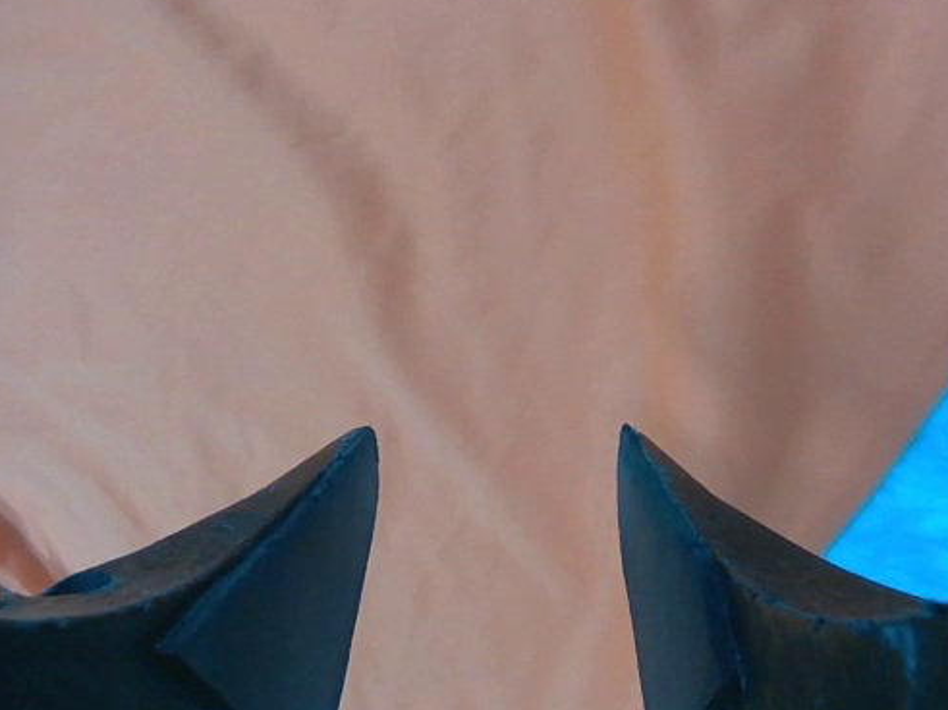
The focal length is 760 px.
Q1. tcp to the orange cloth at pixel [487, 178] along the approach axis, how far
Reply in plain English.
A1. It's 10.8 cm.

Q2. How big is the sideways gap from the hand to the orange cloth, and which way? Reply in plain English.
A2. Looks like 0.6 cm to the left.

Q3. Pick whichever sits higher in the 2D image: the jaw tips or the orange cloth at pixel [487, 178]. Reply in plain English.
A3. In the 2D image, the orange cloth at pixel [487, 178] appears higher than the jaw tips.

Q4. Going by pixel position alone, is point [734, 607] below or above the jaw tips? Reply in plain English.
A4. Point [734, 607] appears below the jaw tips in the photo.

